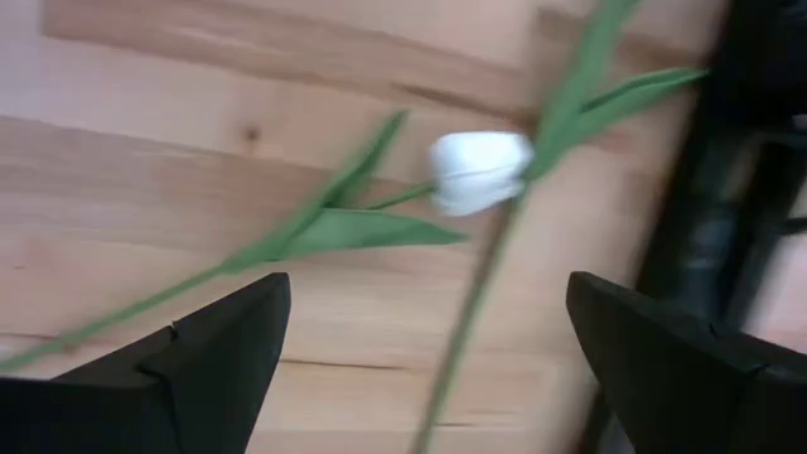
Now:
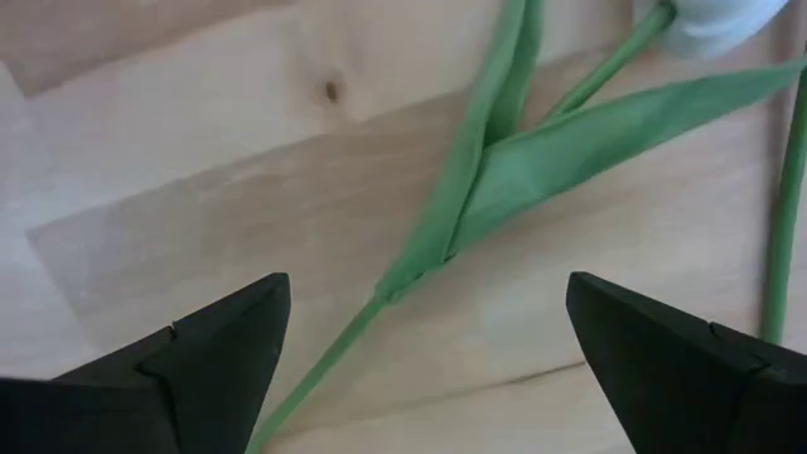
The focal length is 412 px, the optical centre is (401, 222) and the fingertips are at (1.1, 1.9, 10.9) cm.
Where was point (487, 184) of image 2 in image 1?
[315, 227]
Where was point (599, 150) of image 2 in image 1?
[371, 235]
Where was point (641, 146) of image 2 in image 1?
[391, 242]
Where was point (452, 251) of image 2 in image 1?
[278, 256]
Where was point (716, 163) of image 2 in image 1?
[445, 272]
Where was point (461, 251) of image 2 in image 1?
[286, 259]
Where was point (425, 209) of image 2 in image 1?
[278, 226]
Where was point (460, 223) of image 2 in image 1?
[289, 242]
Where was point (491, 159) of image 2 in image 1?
[323, 214]
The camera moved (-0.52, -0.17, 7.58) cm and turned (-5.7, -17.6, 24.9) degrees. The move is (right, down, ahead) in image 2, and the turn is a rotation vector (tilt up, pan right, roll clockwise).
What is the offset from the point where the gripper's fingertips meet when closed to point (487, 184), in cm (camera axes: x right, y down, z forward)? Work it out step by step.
In image 1: (315, 227)
Lens distortion: small
Without the rotation = (315, 227) rotated by (5.7, 17.6, -24.9) degrees = (440, 195)
Shift in x = 440 - 487 = -47 px
Pixels from centre = 440 - 401 = 39 px
Depth = (focal length · move right - pixels from centre · move ahead) / shift = (412 · (-0.52) - 39 · 7.58) / (-47) = (-214.24 - 295.62) / (-47) = -509.86 / (-47) = 10.8 cm
Right of the camera = (x - centre x) · depth / focal length = (487 - 401) · 10.8 / 412 = 2.3 cm
Down from the camera = (y - centre y) · depth / focal length = (184 - 222) · 10.8 / 412 = -1.0 cm
From the fingertips = (right, down, depth) - fingertips = (2.3, -1.0, 10.8) - (1.1, 1.9, 10.9) = (1.2, -2.9, -0.1) cm
Would closing now pinch that exact spot? no
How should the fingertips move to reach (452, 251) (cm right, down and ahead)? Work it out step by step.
In image 1: (278, 256)
Lens distortion: small
Without the rotation = (278, 256) rotated by (5.7, 17.6, -24.9) degrees = (420, 235)
Shift in x = 420 - 452 = -32 px
Pixels from centre = 420 - 401 = 19 px
Depth = (focal length · move right - pixels from centre · move ahead) / shift = (412 · (-0.52) - 19 · 7.58) / (-32) = (-214.24 - 144.02) / (-32) = -358.26 / (-32) = 11.2 cm
Right of the camera = (x - centre x) · depth / focal length = (452 - 401) · 11.2 / 412 = 1.4 cm
Down from the camera = (y - centre y) · depth / focal length = (251 - 222) · 11.2 / 412 = 0.8 cm
From the fingertips = (right, down, depth) - fingertips = (1.4, 0.8, 11.2) - (1.1, 1.9, 10.9) = (0.3, -1.1, 0.3) cm
Would closing now pinch that exact spot? maybe
